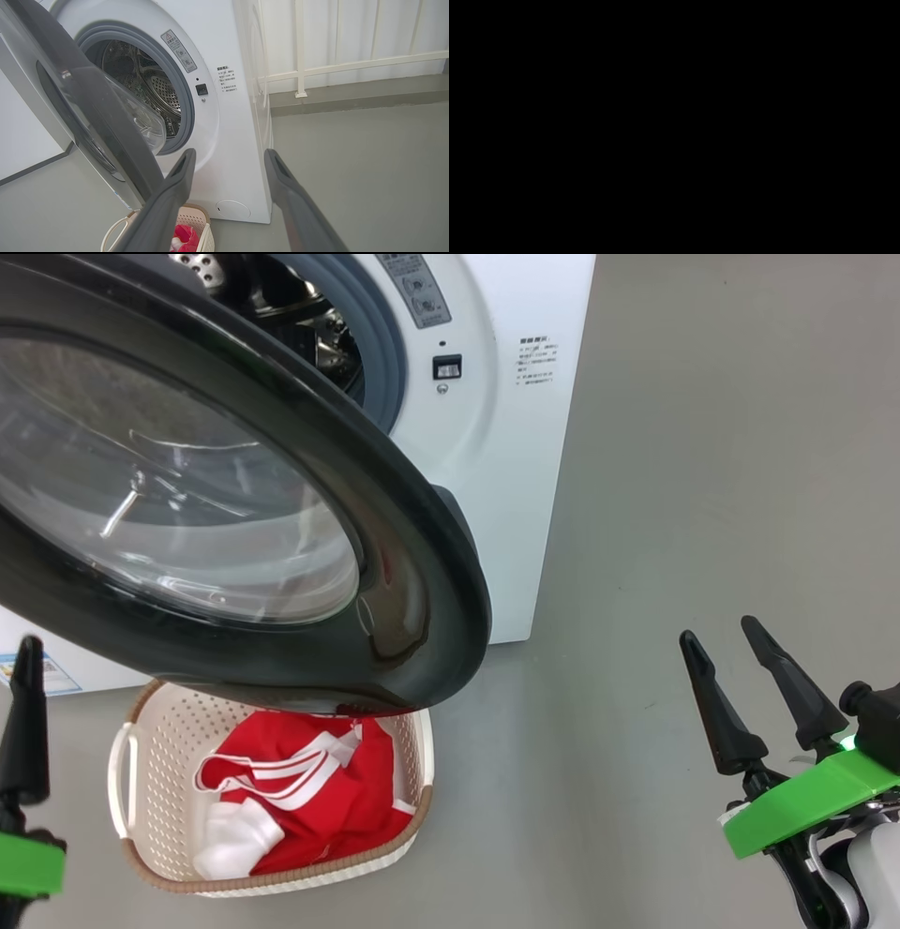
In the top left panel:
the steel drum at (140, 81) depth estimate = 689 mm
the white railing at (350, 63)-the spot at (335, 83) closer to camera = the white railing at (350, 63)
range to the spot at (316, 146) = 762 mm
direct distance the steel drum at (140, 81)–the white railing at (350, 63) = 1038 mm
the spot at (58, 183) / the spot at (215, 80) distance = 1313 mm
camera range gap the spot at (147, 69) over the spot at (350, 181) = 109 mm
